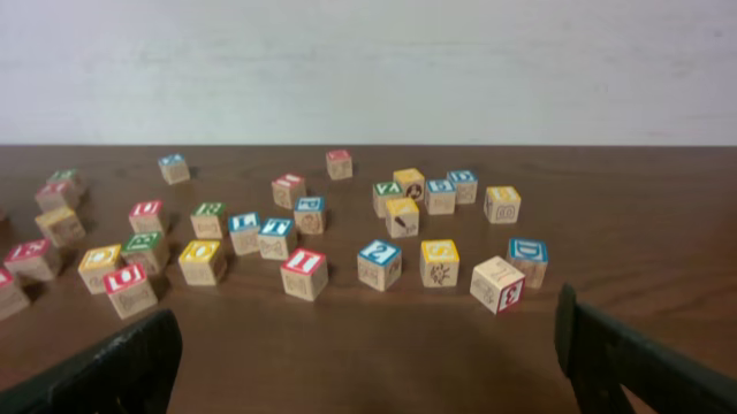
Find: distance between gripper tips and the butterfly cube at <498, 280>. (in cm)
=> 23.0 centimeters
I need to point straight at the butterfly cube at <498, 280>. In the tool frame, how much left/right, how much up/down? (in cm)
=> right: 10.5 centimeters; down: 10.6 centimeters
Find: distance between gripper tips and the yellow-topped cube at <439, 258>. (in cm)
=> 23.7 centimeters
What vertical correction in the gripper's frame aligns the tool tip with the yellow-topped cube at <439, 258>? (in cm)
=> down: 10.4 centimeters
